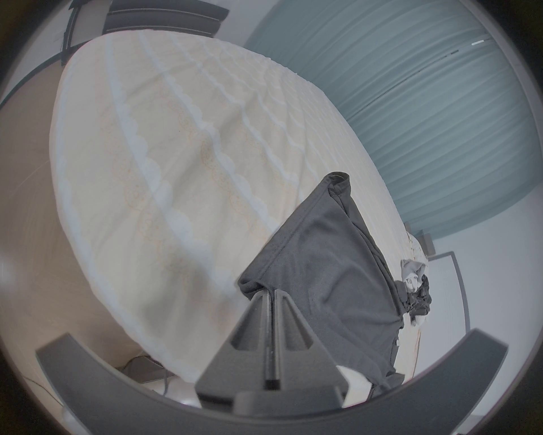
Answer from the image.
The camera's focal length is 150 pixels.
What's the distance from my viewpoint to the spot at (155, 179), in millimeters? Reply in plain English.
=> Along the camera's viewing axis, the spot at (155, 179) is 95 millimeters out.
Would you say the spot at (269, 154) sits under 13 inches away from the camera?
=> yes
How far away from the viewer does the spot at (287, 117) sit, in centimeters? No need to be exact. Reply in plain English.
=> The distance between the lens and the spot at (287, 117) is 26 centimeters.
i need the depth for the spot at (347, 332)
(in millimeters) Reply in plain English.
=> The spot at (347, 332) sits 153 millimeters from the camera.
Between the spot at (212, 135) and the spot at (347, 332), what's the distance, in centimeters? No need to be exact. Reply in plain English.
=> The distance of the spot at (212, 135) from the spot at (347, 332) is about 30 centimeters.
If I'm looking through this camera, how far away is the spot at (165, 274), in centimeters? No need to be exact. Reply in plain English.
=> The camera is separated from the spot at (165, 274) by 8 centimeters.
